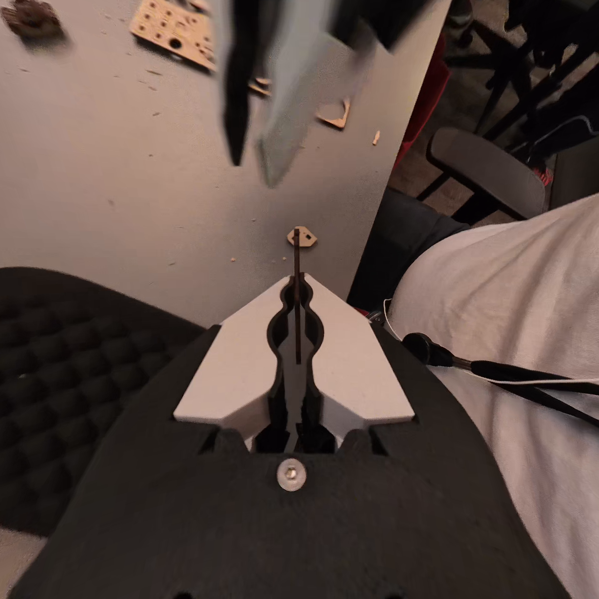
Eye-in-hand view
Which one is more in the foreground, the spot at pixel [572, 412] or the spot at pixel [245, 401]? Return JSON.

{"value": "spot at pixel [245, 401]"}

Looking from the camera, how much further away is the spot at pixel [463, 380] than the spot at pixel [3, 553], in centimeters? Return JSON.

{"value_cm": 7.3}

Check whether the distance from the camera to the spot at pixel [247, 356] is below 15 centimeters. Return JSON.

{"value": true}

